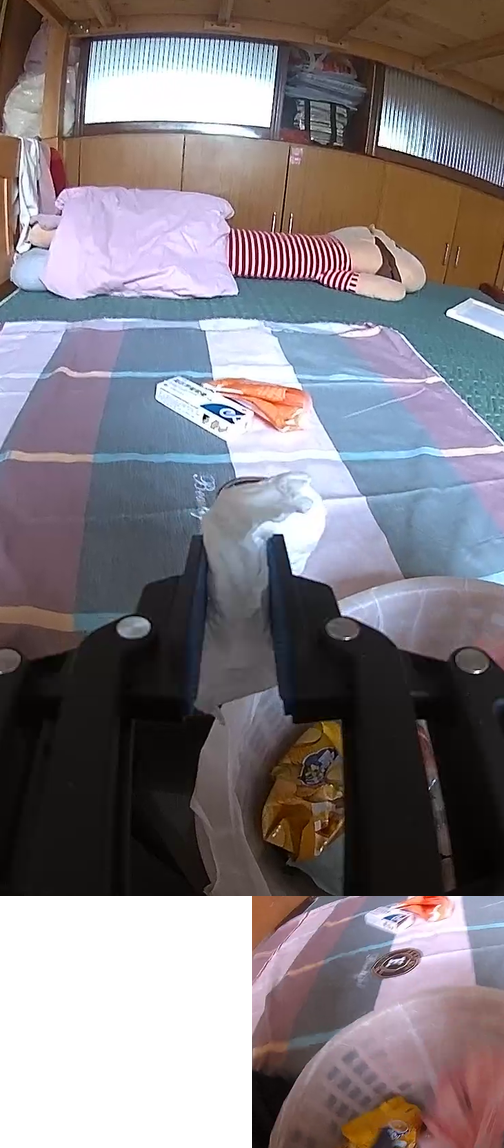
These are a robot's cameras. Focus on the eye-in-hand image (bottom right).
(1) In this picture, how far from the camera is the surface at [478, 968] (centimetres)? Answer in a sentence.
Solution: From the lens, the surface at [478, 968] is about 30.9 centimetres away.
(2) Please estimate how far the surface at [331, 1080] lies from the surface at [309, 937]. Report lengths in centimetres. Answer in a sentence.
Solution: The surface at [331, 1080] and the surface at [309, 937] are 52.5 centimetres apart.
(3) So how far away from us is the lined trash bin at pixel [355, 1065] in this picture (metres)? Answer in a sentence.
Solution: The distance from the camera to the lined trash bin at pixel [355, 1065] is 0.260 metres.
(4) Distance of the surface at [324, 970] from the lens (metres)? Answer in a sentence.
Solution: From where the picture was taken, the surface at [324, 970] is about 0.475 metres away.
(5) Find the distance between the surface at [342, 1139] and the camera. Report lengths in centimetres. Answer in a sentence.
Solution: The estimated depth of the surface at [342, 1139] from the camera is 25.8 centimetres.
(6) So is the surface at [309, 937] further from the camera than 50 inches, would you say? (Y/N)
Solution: N
